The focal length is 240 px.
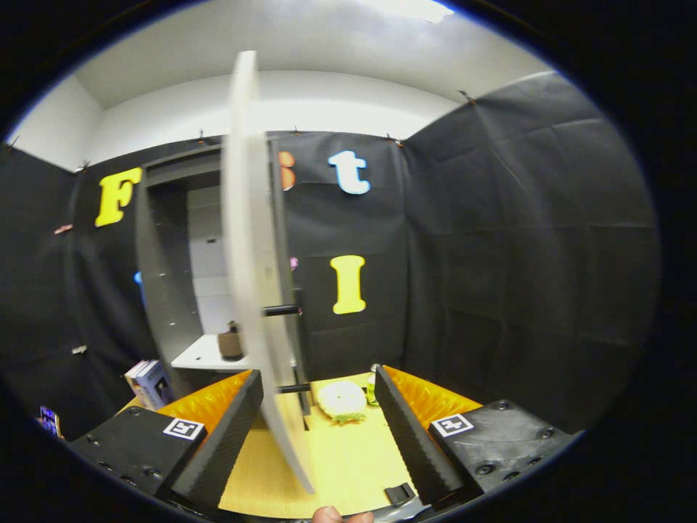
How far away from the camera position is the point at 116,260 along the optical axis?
66.8cm

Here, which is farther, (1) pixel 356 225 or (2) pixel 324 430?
(1) pixel 356 225

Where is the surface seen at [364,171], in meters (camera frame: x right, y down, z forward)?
(0.085, -0.494, 1.064)

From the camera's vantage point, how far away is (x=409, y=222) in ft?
3.75

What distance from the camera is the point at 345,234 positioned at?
1.04 metres

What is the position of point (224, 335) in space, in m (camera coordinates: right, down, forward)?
(-0.331, 0.232, 0.552)

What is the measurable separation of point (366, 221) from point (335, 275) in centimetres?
31.2

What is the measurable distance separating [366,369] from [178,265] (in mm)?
1001

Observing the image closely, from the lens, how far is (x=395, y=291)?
1.12 m

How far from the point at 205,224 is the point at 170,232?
0.15 metres

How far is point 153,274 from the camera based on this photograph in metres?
0.45

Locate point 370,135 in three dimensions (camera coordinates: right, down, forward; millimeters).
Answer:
(135, -742, 1066)

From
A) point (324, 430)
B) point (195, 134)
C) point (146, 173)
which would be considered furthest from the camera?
point (195, 134)

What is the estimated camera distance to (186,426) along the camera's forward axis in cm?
5.2

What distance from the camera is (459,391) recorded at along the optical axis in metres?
0.81

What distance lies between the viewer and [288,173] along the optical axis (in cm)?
95.8

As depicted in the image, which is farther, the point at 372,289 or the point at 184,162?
the point at 372,289

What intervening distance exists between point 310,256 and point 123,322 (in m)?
0.94

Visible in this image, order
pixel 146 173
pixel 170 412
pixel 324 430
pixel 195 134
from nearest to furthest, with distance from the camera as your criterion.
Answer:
1. pixel 170 412
2. pixel 146 173
3. pixel 324 430
4. pixel 195 134

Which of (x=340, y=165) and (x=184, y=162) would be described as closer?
(x=184, y=162)

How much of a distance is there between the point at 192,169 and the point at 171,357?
56.9 cm

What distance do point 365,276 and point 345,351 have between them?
0.42m

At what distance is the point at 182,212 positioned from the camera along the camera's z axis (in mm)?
634
